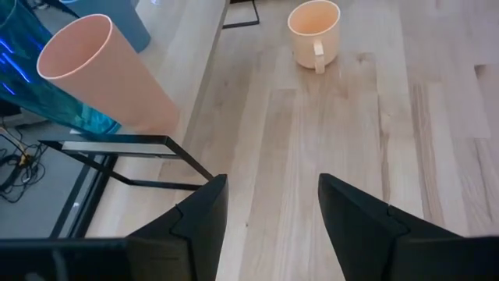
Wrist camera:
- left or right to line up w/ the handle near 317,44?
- right
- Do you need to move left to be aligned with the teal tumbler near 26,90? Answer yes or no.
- yes
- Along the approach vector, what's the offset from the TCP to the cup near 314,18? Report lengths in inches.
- approximately 16.1 inches
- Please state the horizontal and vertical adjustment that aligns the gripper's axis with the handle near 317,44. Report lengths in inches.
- 3.8 inches right, 2.6 inches up
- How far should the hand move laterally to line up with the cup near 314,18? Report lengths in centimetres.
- 10.3 centimetres right
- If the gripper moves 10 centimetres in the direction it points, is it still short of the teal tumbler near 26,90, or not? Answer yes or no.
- yes
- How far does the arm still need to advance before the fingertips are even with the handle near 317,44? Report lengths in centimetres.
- approximately 34.3 centimetres
